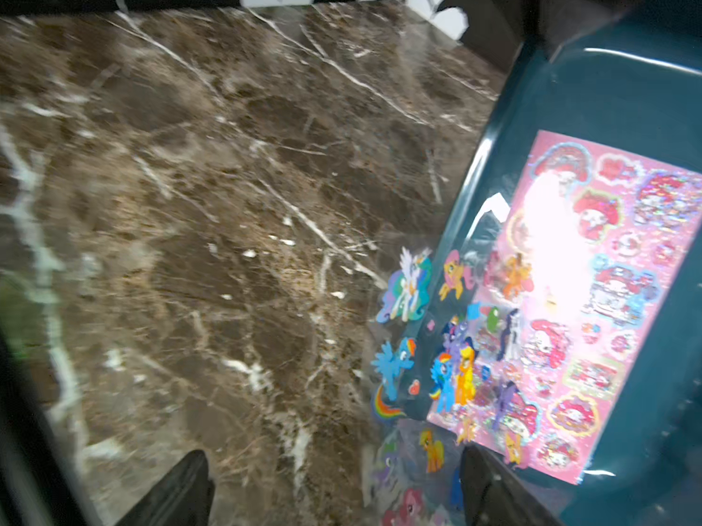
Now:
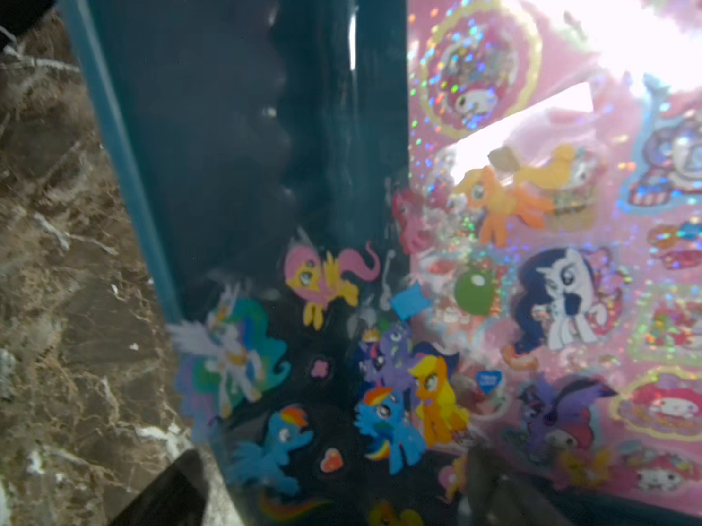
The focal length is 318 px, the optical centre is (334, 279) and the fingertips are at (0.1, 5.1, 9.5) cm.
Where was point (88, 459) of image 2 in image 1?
[171, 371]
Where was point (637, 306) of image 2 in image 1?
[570, 357]
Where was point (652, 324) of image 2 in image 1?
[573, 368]
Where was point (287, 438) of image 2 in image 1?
[403, 358]
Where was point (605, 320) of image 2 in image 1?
[556, 360]
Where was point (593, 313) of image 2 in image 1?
[552, 355]
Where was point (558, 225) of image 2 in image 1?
[544, 307]
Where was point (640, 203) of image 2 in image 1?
[580, 310]
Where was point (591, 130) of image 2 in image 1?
[563, 270]
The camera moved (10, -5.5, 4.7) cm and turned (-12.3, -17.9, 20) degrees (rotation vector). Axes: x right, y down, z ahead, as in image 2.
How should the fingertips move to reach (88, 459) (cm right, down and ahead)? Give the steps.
Match in image 1: (171, 371)
Lens distortion: small
With the camera's turn undone = (171, 371) rotated by (12.3, 17.9, -20) degrees = (309, 324)
Parallax in x = 309 - 88 = 221 px
Pixels from centre = 309 - 334 = -25 px
Depth = (focal length * move right - pixels from centre * move ahead) / parallax = (318 * 10 - (-25) * 4.7) / 221 = (3180 - (-117.5)) / 221 = 3297.5 / 221 = 14.9 cm
Right of the camera: about -11.6 cm
Down from the camera: about 7.9 cm
From the fingertips = (right, down, depth) - fingertips = (-11.6, 7.9, 14.9) - (0.1, 5.1, 9.5) = (-11.7, 2.8, 5.4) cm
Between the fingers? no
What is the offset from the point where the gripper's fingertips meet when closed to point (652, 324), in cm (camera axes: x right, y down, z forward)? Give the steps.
Match in image 1: (573, 368)
Lens distortion: small
With the camera's turn undone = (573, 368) rotated by (12.3, 17.9, -20) degrees = (791, 178)
Parallax in y = 178 - 324 = -146 px
Pixels from centre = 178 - 279 = -101 px
Depth = (focal length * move down - pixels from centre * move ahead) / parallax = (318 * (-5.5) - (-101) * 4.7) / (-146) = (-1749 - (-474.7)) / (-146) = -1274.3 / (-146) = 8.7 cm
Right of the camera = (x - centre x) * depth / focal length = (652 - 334) * 8.7 / 318 = 8.7 cm
Down from the camera = (y - centre y) * depth / focal length = (324 - 279) * 8.7 / 318 = 1.2 cm
From the fingertips = (right, down, depth) - fingertips = (8.7, 1.2, 8.7) - (0.1, 5.1, 9.5) = (8.6, -3.9, -0.8) cm
Between the fingers? no
